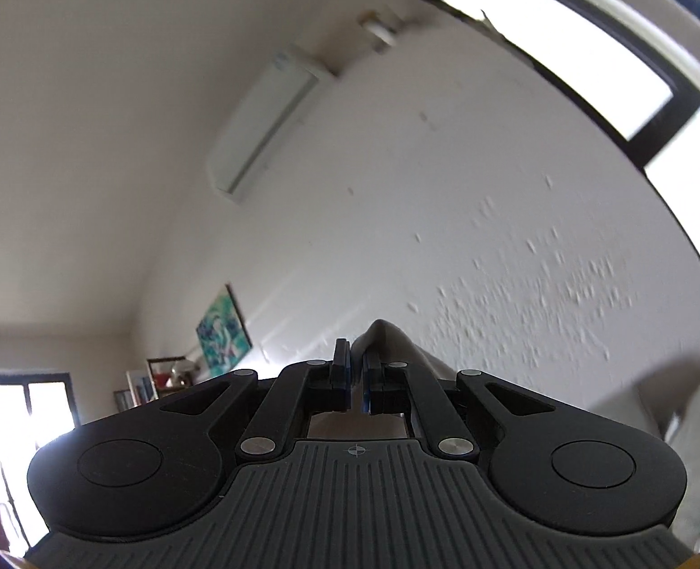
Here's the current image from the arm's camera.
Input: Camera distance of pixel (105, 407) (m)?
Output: 2.497 m
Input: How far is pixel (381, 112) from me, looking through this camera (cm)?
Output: 113.3 cm
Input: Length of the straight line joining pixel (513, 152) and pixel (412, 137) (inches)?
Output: 14.1 in
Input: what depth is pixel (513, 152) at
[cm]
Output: 86.7 cm
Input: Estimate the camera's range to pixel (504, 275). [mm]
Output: 909 mm
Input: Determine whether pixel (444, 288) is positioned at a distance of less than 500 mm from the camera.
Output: No
